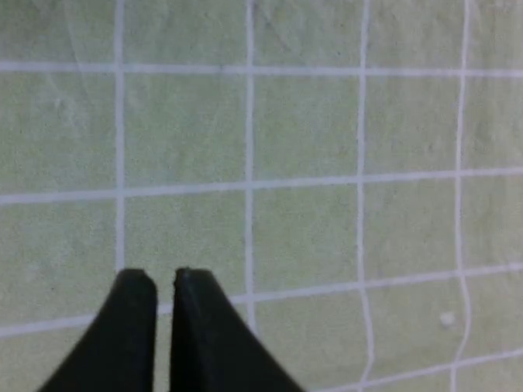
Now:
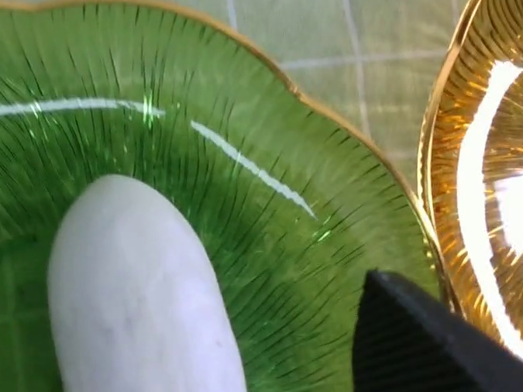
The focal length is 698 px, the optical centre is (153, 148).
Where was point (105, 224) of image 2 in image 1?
out of view
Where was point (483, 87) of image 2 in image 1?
out of view
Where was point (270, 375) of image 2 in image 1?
out of view
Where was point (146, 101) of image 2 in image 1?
out of view
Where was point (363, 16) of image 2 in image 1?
out of view
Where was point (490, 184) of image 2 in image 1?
out of view
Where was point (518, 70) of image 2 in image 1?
out of view
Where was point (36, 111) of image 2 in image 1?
out of view
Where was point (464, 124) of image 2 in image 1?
out of view
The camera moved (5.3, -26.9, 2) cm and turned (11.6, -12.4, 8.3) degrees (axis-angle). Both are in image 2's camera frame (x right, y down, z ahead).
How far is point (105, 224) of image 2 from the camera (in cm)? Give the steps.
In image 1: out of view, so can't triangulate
Estimated depth ≈ 20.7 cm
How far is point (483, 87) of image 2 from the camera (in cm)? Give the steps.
In image 1: out of view, so can't triangulate
Estimated depth ≈ 25.8 cm
